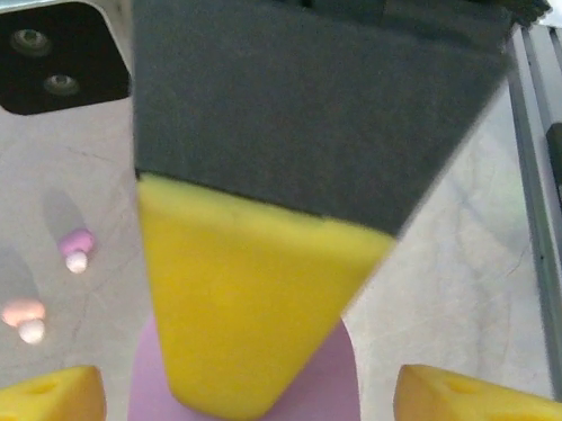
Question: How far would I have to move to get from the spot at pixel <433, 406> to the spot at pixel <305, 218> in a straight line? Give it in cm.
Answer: 4.4 centimetres

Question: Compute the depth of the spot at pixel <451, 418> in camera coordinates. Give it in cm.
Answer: 7.0 centimetres

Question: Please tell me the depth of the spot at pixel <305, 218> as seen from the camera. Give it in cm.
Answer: 5.7 centimetres

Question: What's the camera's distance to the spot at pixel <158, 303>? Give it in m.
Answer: 0.065 metres

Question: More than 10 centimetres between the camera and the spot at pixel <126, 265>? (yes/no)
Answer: Yes

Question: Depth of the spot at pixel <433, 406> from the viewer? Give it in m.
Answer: 0.076 metres

